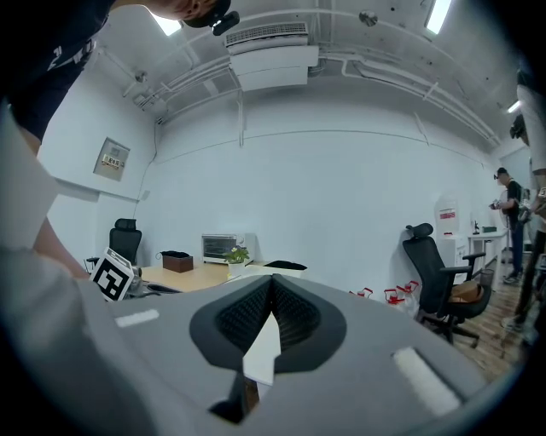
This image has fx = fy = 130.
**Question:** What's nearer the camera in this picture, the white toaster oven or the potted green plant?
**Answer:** potted green plant

